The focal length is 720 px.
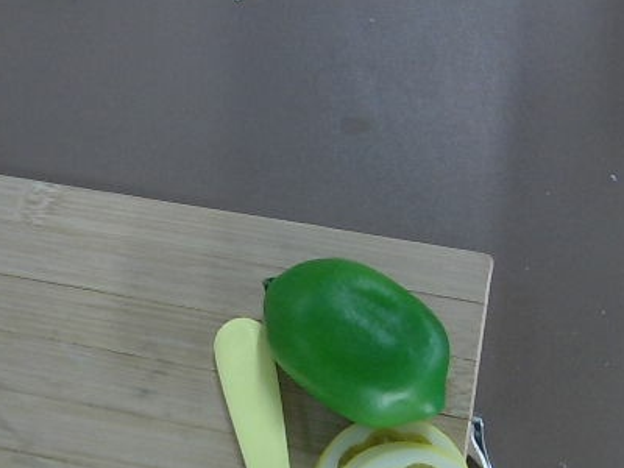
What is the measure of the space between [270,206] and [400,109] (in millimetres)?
70

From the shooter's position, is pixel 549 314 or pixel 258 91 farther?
pixel 258 91

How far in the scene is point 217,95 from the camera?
0.323 metres

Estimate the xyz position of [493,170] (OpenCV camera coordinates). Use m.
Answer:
(0.076, -0.026, 0.310)

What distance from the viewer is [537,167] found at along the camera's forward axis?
30.9 cm

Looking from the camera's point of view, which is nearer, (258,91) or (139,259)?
(139,259)

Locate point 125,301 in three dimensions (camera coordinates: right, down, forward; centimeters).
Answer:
(-7.5, 2.7, 28.5)

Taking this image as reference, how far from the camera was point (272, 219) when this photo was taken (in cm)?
29.1

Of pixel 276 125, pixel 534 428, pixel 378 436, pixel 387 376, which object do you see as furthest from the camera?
pixel 276 125

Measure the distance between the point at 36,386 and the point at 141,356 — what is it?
0.043 metres

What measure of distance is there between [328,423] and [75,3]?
0.732 ft

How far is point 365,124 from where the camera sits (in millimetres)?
317

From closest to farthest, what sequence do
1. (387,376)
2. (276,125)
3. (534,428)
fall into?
(387,376) < (534,428) < (276,125)

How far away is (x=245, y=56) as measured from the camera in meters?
0.327

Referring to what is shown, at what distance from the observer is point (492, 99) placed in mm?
318

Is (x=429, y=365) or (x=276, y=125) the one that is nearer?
(x=429, y=365)

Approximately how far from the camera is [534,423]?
0.929ft

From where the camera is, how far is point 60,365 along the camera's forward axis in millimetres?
279

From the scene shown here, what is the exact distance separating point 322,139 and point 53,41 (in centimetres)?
13.3

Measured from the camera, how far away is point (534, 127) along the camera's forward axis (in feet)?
1.030

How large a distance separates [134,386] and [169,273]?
46 millimetres

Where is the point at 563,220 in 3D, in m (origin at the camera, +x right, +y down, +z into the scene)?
(0.104, -0.005, 0.303)

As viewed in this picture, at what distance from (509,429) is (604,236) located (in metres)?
0.089
